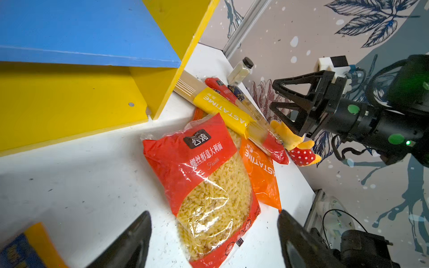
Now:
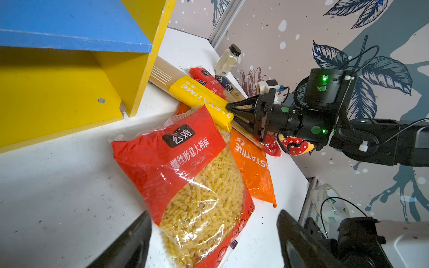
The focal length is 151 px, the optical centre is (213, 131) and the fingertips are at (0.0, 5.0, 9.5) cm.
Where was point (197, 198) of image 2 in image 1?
[210, 195]
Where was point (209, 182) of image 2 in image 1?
[221, 182]
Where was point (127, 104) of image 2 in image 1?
[152, 108]
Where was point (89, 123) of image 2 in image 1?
[121, 123]
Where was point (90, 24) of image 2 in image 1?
[138, 46]
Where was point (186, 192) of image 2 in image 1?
[201, 189]
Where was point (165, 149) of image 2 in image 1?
[185, 150]
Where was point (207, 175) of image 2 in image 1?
[220, 175]
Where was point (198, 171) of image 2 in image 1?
[212, 171]
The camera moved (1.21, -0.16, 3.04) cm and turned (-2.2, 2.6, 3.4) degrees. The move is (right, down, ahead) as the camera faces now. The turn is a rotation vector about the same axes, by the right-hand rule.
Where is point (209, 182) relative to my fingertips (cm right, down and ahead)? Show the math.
Match in image 1: (221, 182)
Lens distortion: small
With the camera's turn undone = (221, 182) rotated by (2.2, -2.6, -3.4) degrees = (217, 175)
Disparity in x = 217 - 209 = 8 px, too small to triangulate
Depth ≈ 22.6 cm
Right of the camera ≈ -0.7 cm
Down from the camera ≈ 7.2 cm
Offset = (right, down, depth) - fingertips = (-0.7, 7.2, 22.6) - (0.0, 5.0, 9.5) = (-0.7, 2.2, 13.1) cm
Is that point where the fingertips would close? no
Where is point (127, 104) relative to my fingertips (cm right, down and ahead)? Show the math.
Match in image 1: (152, 108)
Lens distortion: small
With the camera's turn undone = (152, 108) rotated by (2.2, -2.6, -3.4) degrees = (142, 105)
Disparity in x = 142 - 127 = 15 px
Pixels from centre = 142 - 213 = -71 px
Depth = (focal length * move right - pixels from centre * move ahead) / disparity = (151 * 1.21 - (-71) * 3.04) / 15 = (182.71 - (-215.84)) / 15 = 398.55 / 15 = 26.6 cm
Right of the camera ≈ -15.3 cm
Down from the camera ≈ -4.4 cm
Offset = (right, down, depth) - fingertips = (-15.3, -4.4, 26.6) - (0.0, 5.0, 9.5) = (-15.3, -9.4, 17.1) cm
Is that point where the fingertips would close? no
